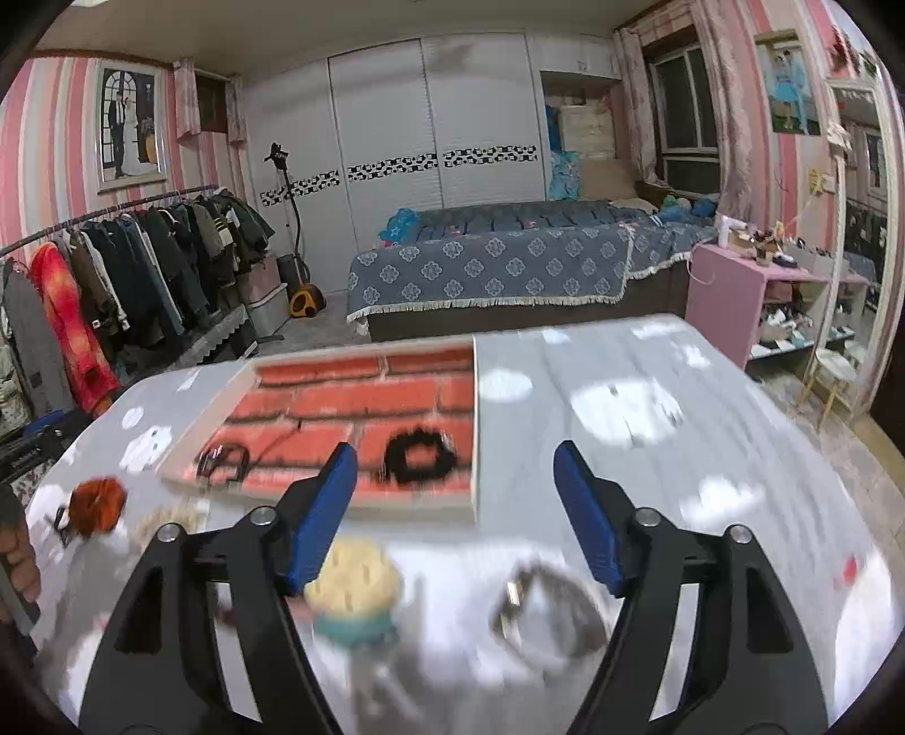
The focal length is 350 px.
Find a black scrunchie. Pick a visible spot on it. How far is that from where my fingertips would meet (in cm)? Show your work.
Where the fingertips would meet: pixel (454, 456), depth ≈ 12.9 cm
Black scrunchie: pixel (397, 468), depth ≈ 28.6 cm
Ahead = object depth - fingertip depth = 28.6 - 12.9 = 15.7 cm
Right of the fingertips ≈ -4.7 cm
Down from the fingertips ≈ 5.6 cm
Total distance = √(ahead² + right² + down²) = √(15.7² + (-4.7)² + 5.6²) = 17.3 cm
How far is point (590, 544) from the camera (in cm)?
7.4
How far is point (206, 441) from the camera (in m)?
0.346
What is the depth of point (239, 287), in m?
2.446
